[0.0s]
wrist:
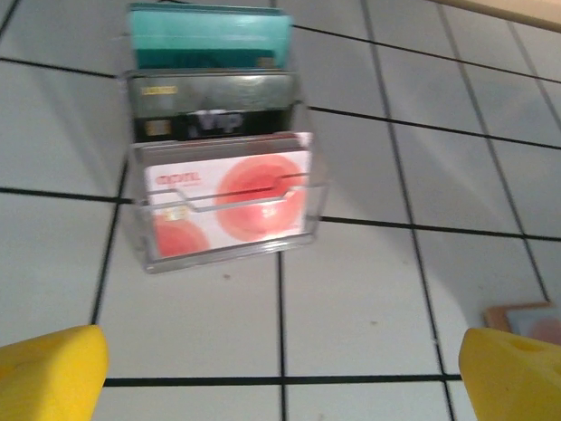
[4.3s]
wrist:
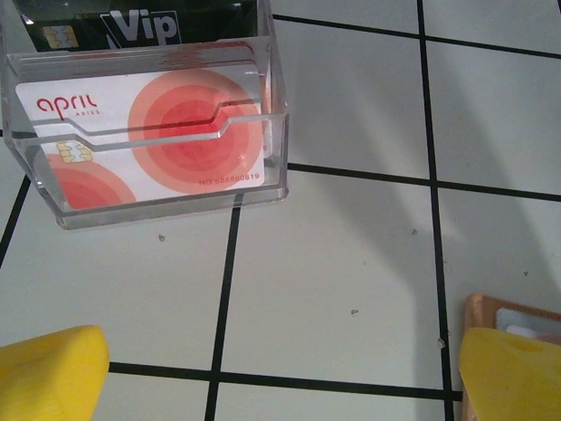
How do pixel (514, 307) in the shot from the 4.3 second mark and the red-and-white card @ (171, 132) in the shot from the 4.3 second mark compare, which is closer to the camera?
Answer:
The red-and-white card @ (171, 132) in the shot from the 4.3 second mark is closest.
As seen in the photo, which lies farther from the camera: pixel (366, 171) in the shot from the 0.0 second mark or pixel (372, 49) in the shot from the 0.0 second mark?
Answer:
Pixel (372, 49) in the shot from the 0.0 second mark is farther.
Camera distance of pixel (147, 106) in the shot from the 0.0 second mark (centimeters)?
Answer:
Somewhere near 18.6 cm.
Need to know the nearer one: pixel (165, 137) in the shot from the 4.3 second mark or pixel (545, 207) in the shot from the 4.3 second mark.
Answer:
The closer one is pixel (165, 137) in the shot from the 4.3 second mark.
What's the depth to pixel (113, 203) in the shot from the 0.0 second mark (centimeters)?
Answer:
The depth is 21.3 cm.
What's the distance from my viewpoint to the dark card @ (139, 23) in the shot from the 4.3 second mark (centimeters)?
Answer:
The depth is 14.7 cm.
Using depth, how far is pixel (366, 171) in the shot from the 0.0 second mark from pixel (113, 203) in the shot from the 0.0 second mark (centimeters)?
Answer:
approx 17.8 cm
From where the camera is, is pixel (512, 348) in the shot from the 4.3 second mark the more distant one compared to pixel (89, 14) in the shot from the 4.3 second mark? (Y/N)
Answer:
N
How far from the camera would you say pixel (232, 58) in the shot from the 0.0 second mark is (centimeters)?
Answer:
Estimated at 21.0 cm.
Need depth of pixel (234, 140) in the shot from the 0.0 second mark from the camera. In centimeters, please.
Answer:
It's roughly 18.9 cm from the lens.
